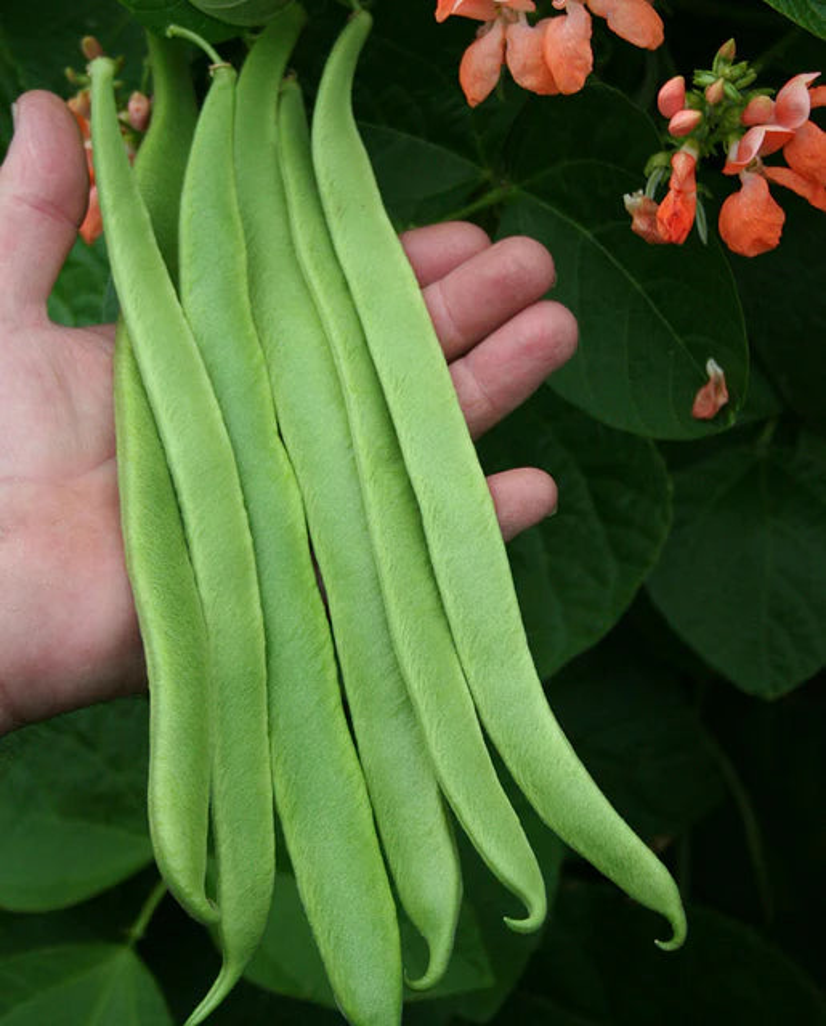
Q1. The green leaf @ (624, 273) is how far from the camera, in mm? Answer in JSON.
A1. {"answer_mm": 534}

